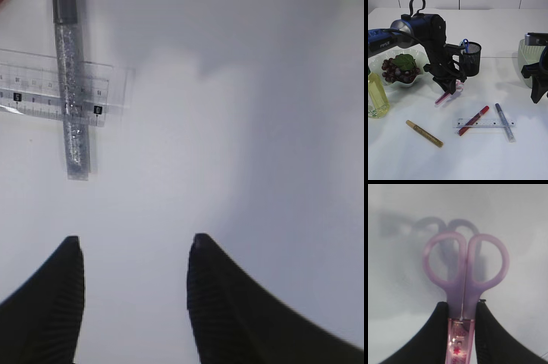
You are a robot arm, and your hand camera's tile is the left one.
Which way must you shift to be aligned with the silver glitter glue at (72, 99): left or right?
left
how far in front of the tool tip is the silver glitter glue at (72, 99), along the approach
Approximately 4.9 in.
